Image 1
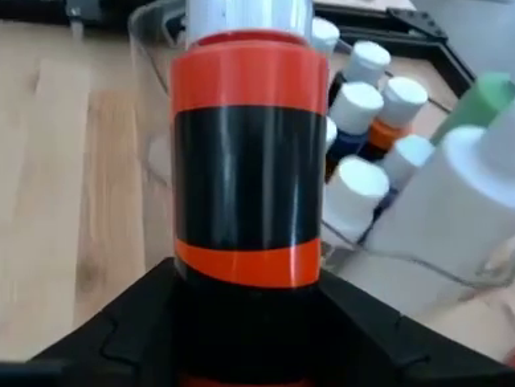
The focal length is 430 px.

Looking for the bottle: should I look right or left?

right

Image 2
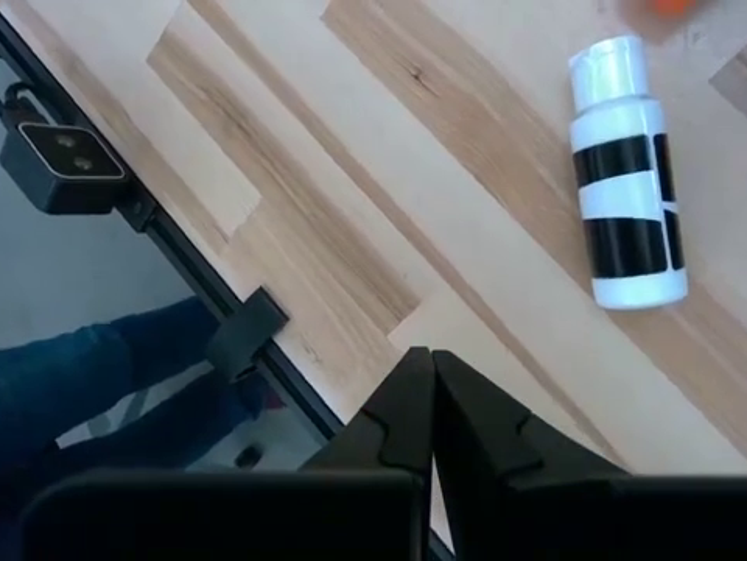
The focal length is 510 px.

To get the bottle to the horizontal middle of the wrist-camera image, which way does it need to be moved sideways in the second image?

left

